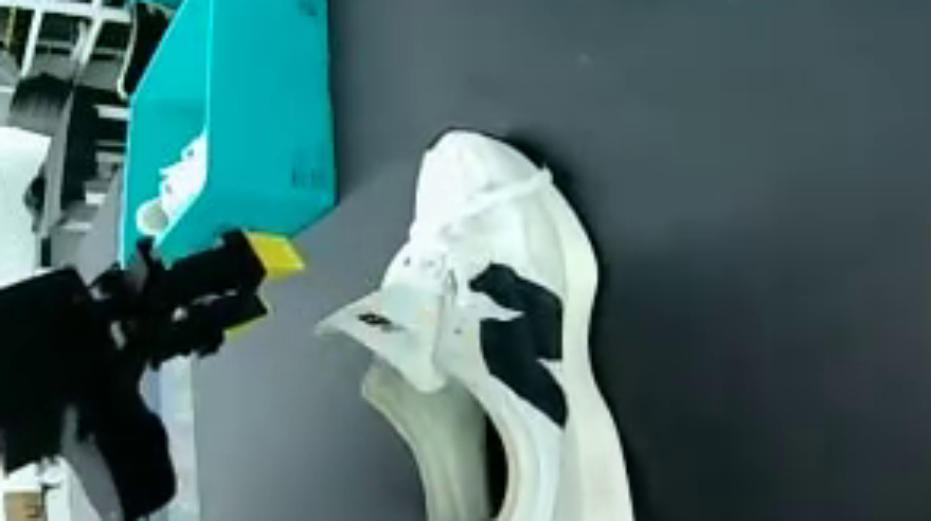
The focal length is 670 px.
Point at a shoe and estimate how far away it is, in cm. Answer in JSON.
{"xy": [475, 328], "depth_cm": 35.9}
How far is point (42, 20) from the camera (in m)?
3.72
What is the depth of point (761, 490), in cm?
30.3
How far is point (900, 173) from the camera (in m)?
0.24
